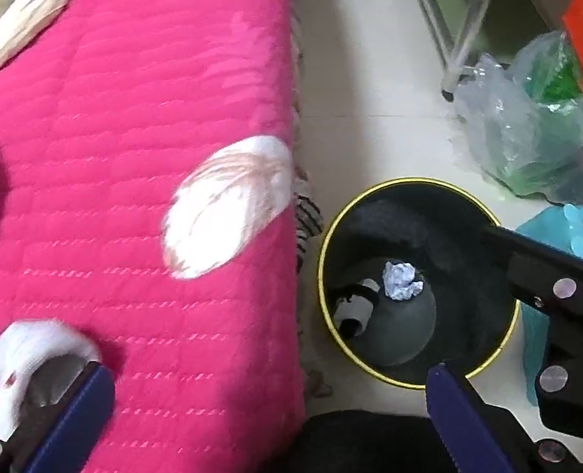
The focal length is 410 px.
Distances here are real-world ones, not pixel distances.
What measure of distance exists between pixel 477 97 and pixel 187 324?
0.706 m

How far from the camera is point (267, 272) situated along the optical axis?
0.209 meters

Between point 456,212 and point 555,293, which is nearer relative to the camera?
point 555,293

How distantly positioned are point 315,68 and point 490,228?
788 millimetres

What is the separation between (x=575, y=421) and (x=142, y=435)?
0.575ft

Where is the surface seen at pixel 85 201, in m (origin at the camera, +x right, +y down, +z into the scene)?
(-0.114, -0.021, 0.206)

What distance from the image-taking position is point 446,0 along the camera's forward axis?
2.455 feet

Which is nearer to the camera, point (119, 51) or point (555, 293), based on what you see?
point (555, 293)

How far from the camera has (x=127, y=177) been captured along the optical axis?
0.691 ft

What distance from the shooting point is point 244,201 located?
8.24 inches

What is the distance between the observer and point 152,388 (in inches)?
6.88

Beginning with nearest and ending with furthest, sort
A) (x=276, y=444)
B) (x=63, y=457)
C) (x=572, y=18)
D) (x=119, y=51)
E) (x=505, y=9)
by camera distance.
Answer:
1. (x=63, y=457)
2. (x=276, y=444)
3. (x=119, y=51)
4. (x=572, y=18)
5. (x=505, y=9)

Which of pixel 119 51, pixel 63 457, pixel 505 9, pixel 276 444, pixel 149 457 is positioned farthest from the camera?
pixel 505 9

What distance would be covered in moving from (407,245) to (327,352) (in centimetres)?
21.5

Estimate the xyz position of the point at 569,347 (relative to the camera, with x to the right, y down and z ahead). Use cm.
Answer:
(7.1, 2.7, 8.2)

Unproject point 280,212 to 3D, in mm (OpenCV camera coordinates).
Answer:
(-6, -14, 232)

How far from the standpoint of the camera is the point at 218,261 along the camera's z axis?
0.196 metres

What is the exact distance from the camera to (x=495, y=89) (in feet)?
2.020

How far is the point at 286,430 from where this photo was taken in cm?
20.7

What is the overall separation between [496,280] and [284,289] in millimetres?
369

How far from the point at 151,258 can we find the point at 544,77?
655 mm

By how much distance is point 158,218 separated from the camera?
203mm

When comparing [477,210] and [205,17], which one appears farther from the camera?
[477,210]
